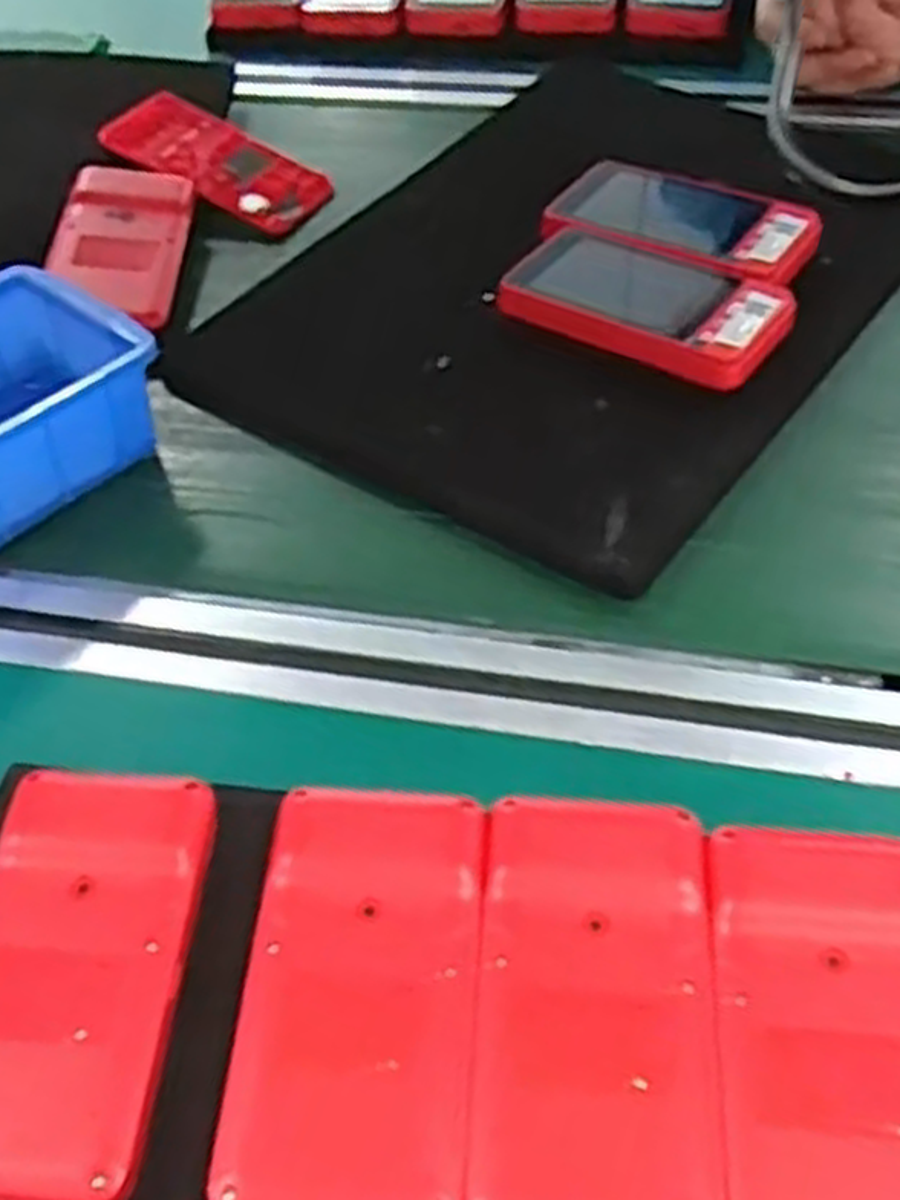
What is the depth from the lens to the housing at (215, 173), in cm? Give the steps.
Edges: (121, 114), (313, 215)
Actual size across the view ≈ 11.8 cm
Size in pixels = √((313 - 121)² + (215 - 114)²) = 217 px
Focal length ≈ 1180 px
Depth = focal length · actual size / size in pixels = 1180 · 11.8 / 217 = 64.2 cm
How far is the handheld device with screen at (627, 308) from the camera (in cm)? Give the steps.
Edges: (505, 274), (775, 350)
Actual size across the view ≈ 12.5 cm
Size in pixels = √((775 - 505)² + (350 - 274)²) = 280 px
Depth = focal length · actual size / size in pixels = 1180 · 12.5 / 280 = 52.7 cm
